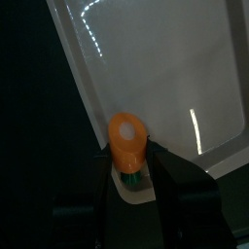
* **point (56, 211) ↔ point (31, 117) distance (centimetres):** 13.0
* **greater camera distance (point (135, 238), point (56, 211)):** point (135, 238)
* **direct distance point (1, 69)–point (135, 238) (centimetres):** 21.4
